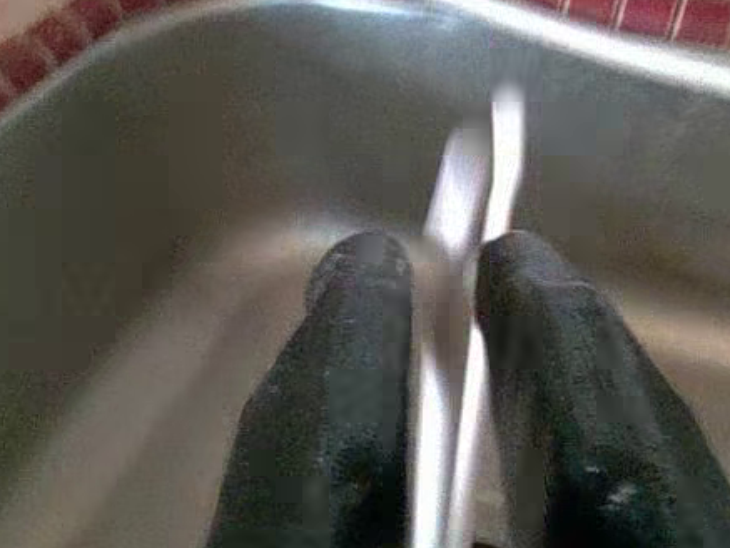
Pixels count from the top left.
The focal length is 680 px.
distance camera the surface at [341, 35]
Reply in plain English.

It's roughly 26 cm from the lens.

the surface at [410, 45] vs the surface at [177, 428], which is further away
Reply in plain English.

The surface at [177, 428] is farther.

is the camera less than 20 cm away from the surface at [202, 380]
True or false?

false

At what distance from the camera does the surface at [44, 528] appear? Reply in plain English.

Approximately 28 cm.

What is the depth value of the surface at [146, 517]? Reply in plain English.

29 cm, roughly.

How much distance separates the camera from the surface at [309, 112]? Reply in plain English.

The depth is 29 cm.

